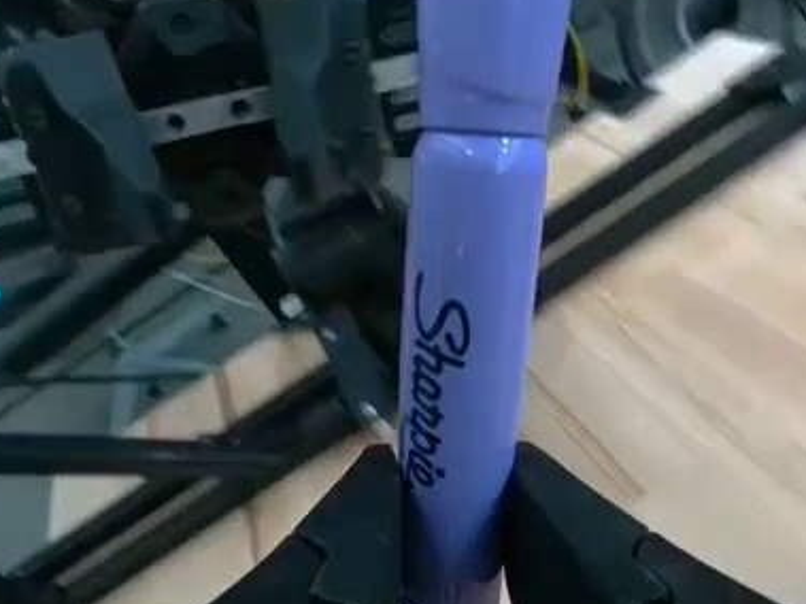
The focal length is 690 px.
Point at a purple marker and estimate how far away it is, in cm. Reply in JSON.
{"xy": [492, 11], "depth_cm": 7.0}
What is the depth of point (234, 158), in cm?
23.1
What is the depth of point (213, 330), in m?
2.515
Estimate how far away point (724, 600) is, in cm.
6.0
